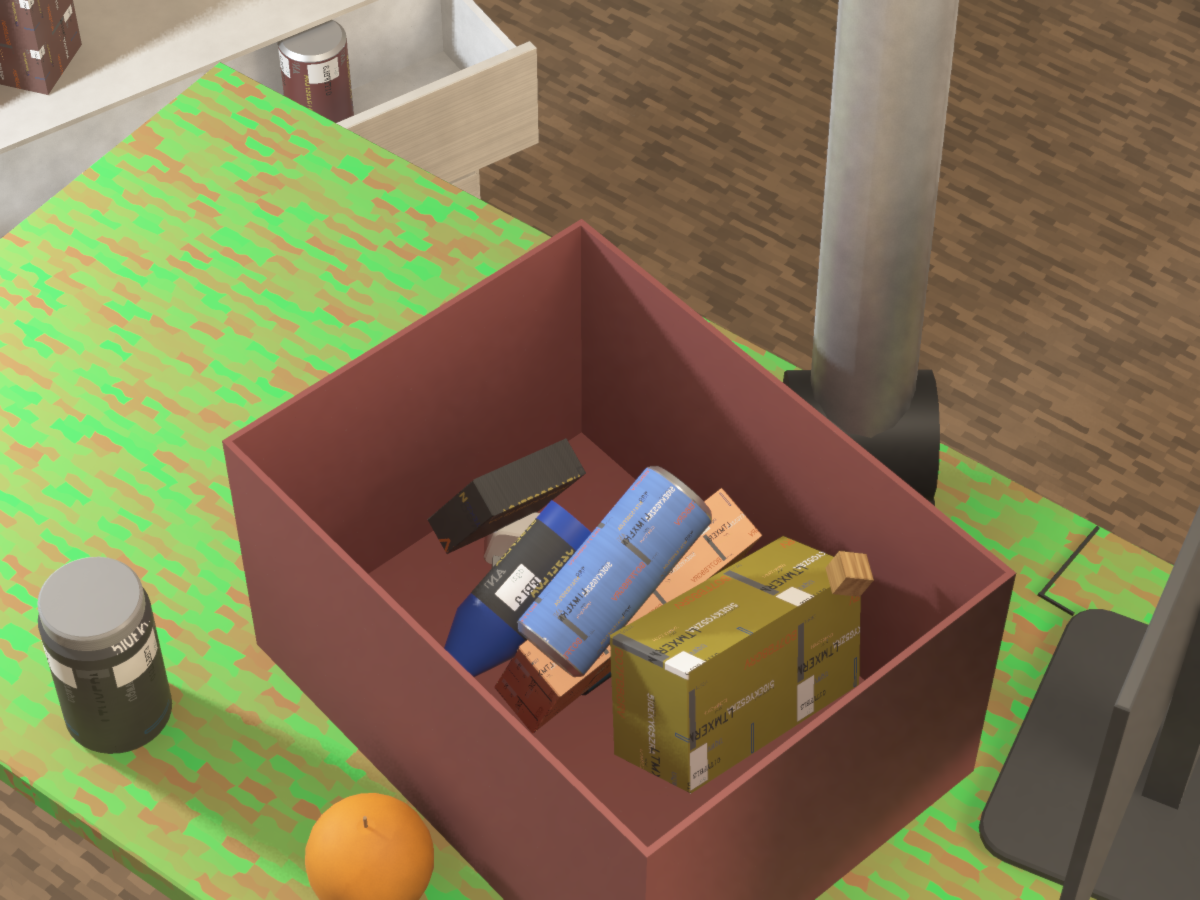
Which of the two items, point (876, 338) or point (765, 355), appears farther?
point (765, 355)

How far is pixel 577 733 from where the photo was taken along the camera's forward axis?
1.710m

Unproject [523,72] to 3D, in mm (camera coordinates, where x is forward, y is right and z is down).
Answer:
(2420, -73, -361)

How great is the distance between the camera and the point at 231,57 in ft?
7.832

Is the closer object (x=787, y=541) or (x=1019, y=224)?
(x=787, y=541)

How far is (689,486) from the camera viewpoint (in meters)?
1.791

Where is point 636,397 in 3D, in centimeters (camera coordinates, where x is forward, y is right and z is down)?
(178.3, 2.6, -3.7)

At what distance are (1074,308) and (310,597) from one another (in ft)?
5.563

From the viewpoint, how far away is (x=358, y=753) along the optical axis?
170.3cm

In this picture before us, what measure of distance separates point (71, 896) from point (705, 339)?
47.81 inches

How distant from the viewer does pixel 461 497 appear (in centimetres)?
168.5

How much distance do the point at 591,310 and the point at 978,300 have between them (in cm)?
142.8

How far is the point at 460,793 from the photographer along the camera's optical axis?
158.8 centimetres

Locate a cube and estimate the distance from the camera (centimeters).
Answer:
(849, 574), 158.0 centimeters

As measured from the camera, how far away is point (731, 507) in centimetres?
165.1

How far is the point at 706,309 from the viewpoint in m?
3.101

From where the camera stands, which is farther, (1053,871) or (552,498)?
(552,498)

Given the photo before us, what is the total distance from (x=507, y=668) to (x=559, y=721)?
3.82 inches
